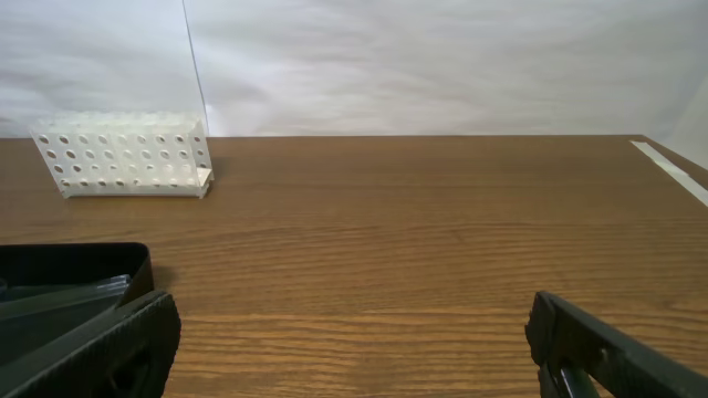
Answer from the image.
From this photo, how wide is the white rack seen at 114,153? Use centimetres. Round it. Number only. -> 10
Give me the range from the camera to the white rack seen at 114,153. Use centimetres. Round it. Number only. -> 43
